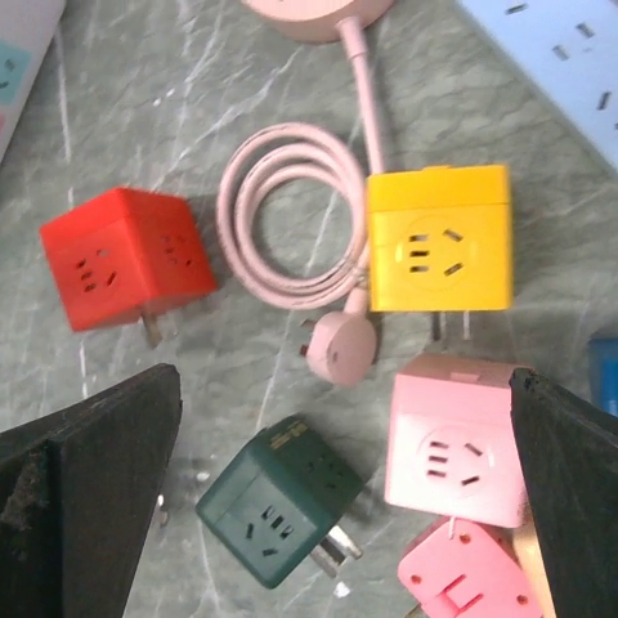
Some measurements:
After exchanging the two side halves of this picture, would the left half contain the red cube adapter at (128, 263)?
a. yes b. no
b. no
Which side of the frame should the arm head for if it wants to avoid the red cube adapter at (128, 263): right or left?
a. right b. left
a. right
